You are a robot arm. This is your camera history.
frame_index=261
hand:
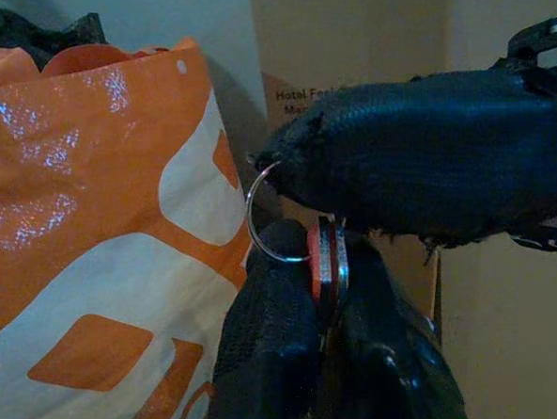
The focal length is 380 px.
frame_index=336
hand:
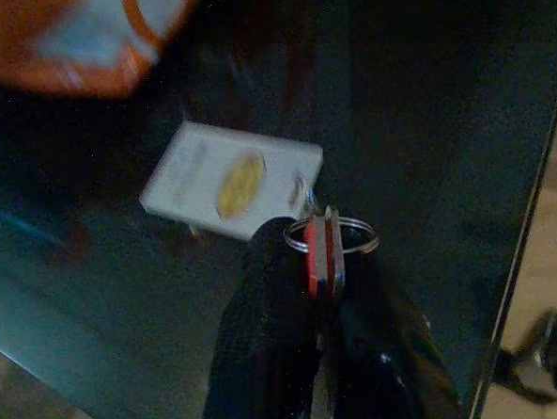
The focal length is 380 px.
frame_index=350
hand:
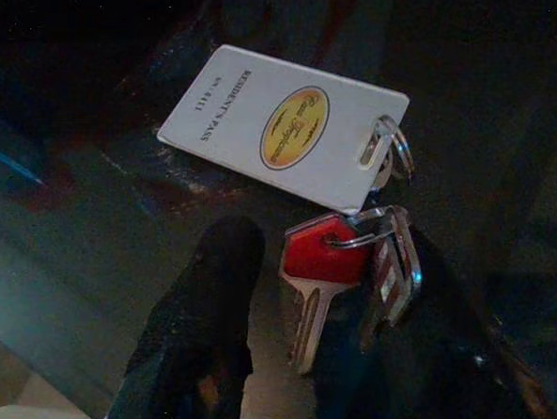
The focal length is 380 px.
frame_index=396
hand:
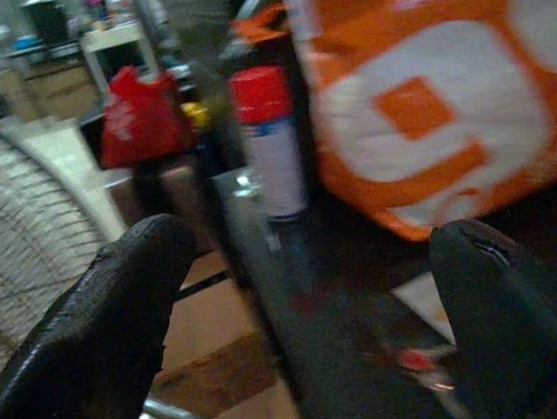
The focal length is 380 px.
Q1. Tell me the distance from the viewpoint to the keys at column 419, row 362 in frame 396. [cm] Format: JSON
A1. {"result_cm": 32.7}

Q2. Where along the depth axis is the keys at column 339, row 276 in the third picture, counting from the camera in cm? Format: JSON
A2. {"result_cm": 9.5}

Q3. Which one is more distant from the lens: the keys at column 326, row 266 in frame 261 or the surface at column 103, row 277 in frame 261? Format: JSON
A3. {"result": "surface at column 103, row 277 in frame 261"}

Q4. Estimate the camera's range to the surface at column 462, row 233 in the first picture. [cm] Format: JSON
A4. {"result_cm": 7.2}

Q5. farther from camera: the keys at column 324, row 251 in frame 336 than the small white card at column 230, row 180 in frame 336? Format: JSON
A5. {"result": false}

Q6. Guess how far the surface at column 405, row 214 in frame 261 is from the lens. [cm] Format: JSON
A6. {"result_cm": 6.7}

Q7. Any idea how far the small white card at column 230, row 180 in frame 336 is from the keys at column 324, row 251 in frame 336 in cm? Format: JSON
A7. {"result_cm": 13.8}

